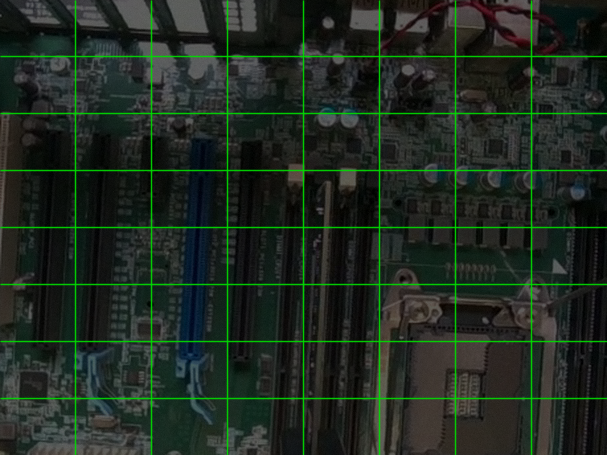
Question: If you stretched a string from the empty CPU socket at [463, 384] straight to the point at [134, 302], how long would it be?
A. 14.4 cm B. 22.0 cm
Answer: A

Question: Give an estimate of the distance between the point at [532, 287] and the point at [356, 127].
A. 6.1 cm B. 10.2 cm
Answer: B

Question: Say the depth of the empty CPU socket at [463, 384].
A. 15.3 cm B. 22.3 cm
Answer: B

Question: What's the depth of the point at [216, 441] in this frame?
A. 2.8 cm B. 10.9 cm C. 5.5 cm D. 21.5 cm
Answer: D

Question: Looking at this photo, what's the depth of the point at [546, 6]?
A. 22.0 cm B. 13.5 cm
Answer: A

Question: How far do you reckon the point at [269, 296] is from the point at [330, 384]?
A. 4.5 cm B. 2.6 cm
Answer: A

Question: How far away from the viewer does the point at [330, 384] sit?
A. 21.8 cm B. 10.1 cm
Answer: A

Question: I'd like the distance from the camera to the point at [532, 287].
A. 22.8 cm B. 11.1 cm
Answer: A

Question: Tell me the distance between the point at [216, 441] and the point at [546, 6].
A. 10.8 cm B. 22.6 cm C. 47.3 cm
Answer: B

